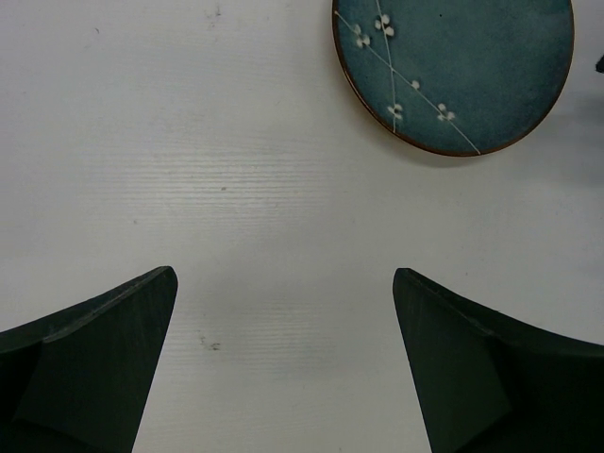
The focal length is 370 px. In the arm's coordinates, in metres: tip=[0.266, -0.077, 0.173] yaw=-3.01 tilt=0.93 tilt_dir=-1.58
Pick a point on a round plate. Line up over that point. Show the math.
Round plate: at (460, 75)
Spot straight below the gripper: (256, 258)
Gap right in the picture ≈ 0.169 m
Gap up in the picture ≈ 0.156 m
Picture right, in the arm's axes = (cos(yaw), sin(yaw)) = (cos(-3.01), sin(-3.01)) = (-0.991, -0.131)
Picture up, in the arm's axes = (-sin(yaw), cos(yaw)) = (0.131, -0.991)
Move = gap right · picture right + gap up · picture up = 0.169 · (-0.991, -0.131) + 0.156 · (0.131, -0.991) = (-0.147, -0.177) m
Target = tip + move = (0.266, -0.077) + (-0.147, -0.177) = (0.119, -0.254) m
Length of the move = √((-0.147)² + (-0.177)²) = 0.230 m
Lined up before the move (within 0.02 m)? 0.230 ≥ 0.02, so no
